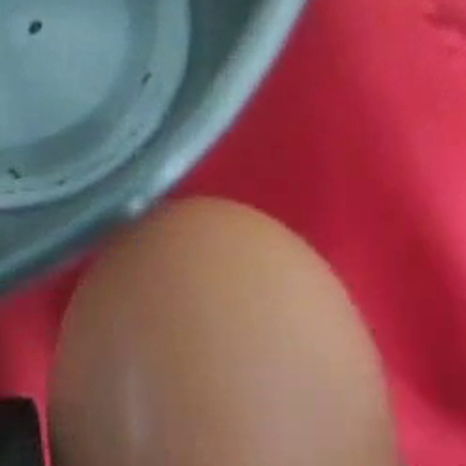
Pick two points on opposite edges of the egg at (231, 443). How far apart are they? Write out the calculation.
True size ~ 4.1 cm
Opposite edges: (51, 443), (397, 443)
Apparent size = 397 - 51 = 346 px
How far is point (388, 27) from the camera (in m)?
0.139
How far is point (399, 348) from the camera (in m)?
0.137
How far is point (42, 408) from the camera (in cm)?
13.4
